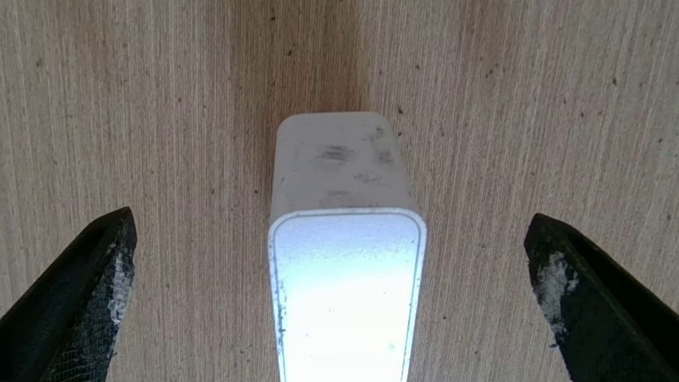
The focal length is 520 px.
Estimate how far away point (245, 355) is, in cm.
16.5
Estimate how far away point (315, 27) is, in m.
0.134
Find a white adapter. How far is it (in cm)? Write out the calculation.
Location: (346, 238)
Edge pixels: (269, 261), (422, 261)
Apparent size = 422 - 269 = 153 px
True size: about 2.5 cm
Distance = focal length * true size / apparent size = 520 * 2.5 / 153 = 8.5 cm
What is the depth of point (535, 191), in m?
0.148
